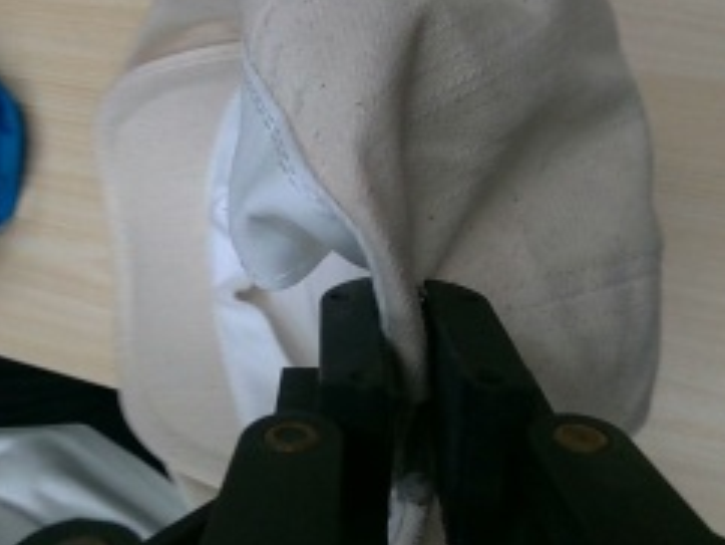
In terms of distance to the camera, between the point at (x=678, y=239) and the point at (x=157, y=429) the larger belongs to the point at (x=157, y=429).
Comparing the point at (x=25, y=58) and the point at (x=657, y=414), the more distant object is the point at (x=25, y=58).
Checking the point at (x=329, y=417) against the point at (x=636, y=52), the farther from the camera turns out to be the point at (x=636, y=52).
